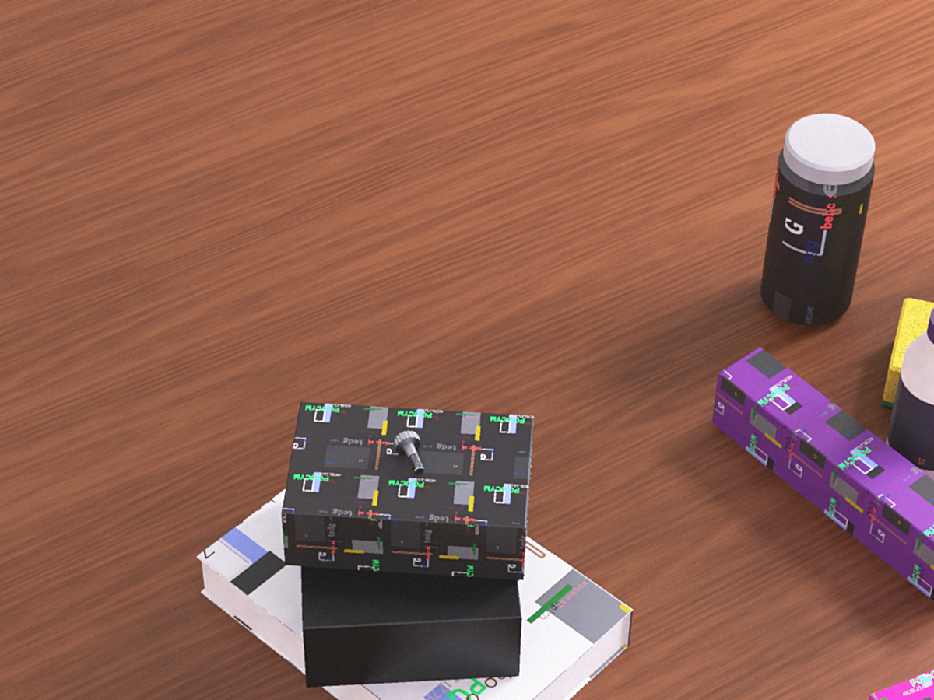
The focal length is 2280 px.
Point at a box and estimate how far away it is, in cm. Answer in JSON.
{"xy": [401, 509], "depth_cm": 121.9}
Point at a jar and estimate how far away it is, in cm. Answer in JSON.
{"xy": [817, 218], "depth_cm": 143.5}
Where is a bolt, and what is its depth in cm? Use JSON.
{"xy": [409, 449], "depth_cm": 123.6}
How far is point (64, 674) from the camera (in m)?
1.30
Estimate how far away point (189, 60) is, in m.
1.70
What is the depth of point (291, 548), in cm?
123.7
